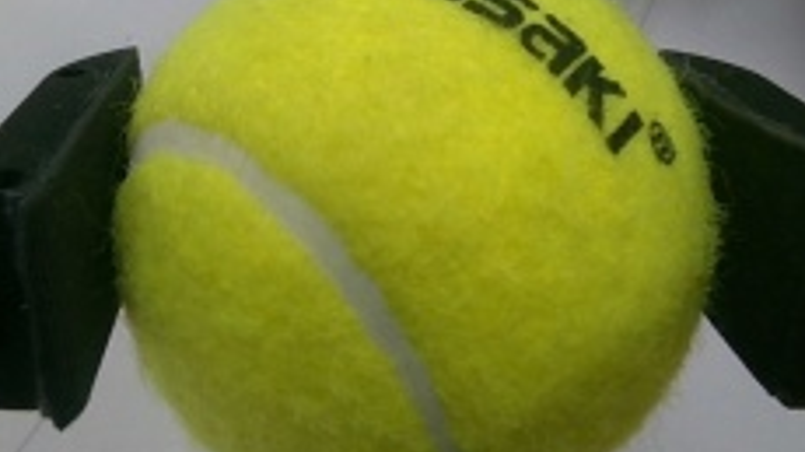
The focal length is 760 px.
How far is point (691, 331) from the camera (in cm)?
7.2
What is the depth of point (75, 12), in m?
0.257
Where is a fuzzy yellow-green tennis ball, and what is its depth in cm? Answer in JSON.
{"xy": [411, 222], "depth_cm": 5.5}
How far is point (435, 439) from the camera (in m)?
0.060
